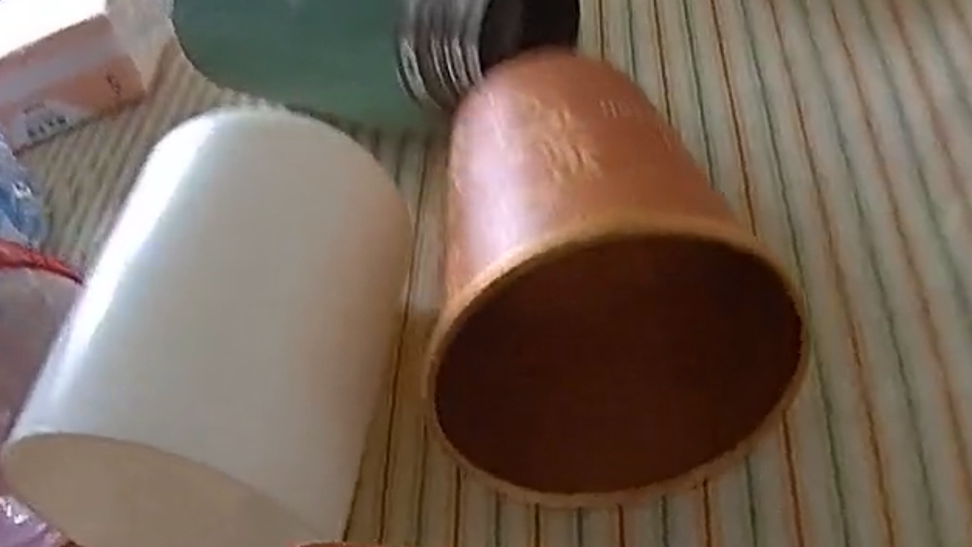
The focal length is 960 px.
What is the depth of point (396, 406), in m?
0.233
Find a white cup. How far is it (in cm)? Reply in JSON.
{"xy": [196, 419], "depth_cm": 16.4}
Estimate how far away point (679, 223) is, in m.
0.150
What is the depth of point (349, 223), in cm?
20.5
